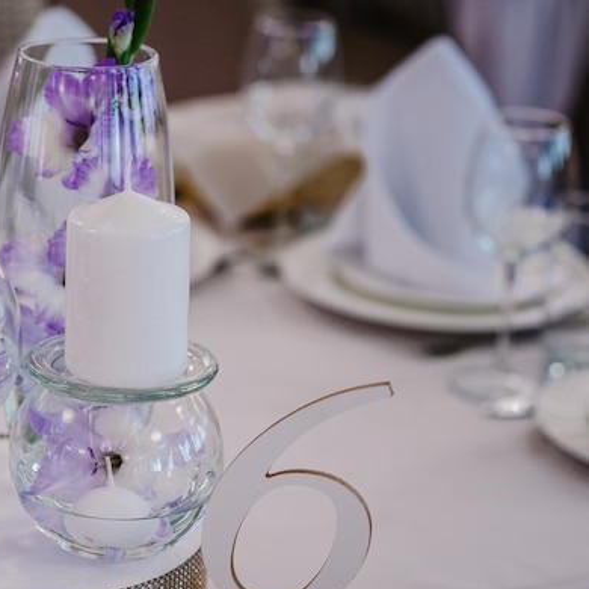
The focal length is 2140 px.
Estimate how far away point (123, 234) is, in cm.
104.0
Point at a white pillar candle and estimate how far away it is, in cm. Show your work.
Pixel: (127, 292)
Edges: (126, 385), (129, 191)
Size in the image = sqrt((129 - 126)^2 + (385 - 191)^2) = 194 px
Physical size: about 9.6 cm
Depth = focal length * physical size / size in the image = 2140 * 9.6 / 194 = 105.9 cm
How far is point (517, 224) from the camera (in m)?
1.50
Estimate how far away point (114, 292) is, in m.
1.05
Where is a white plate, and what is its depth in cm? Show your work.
Pixel: (440, 299)
Edges: (337, 281), (558, 287)
Size in the image = sqrt((558 - 337)^2 + (287 - 281)^2) = 221 px
Physical size: about 16.7 cm
Depth = focal length * physical size / size in the image = 2140 * 16.7 / 221 = 161.7 cm
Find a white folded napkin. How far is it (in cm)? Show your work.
Pixel: (419, 178)
Edges: (413, 287), (434, 40)
Size in the image = sqrt((434 - 413)^2 + (287 - 40)^2) = 248 px
Physical size: about 19.2 cm
Depth = focal length * physical size / size in the image = 2140 * 19.2 / 248 = 165.7 cm
